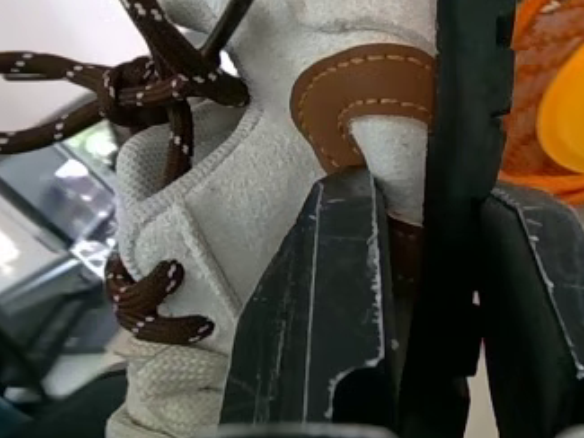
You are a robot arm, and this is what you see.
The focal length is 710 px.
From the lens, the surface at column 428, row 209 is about 9.3 centimeters away.
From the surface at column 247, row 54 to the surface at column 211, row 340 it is 4.4 centimeters.
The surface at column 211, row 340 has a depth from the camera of 11.1 centimeters.
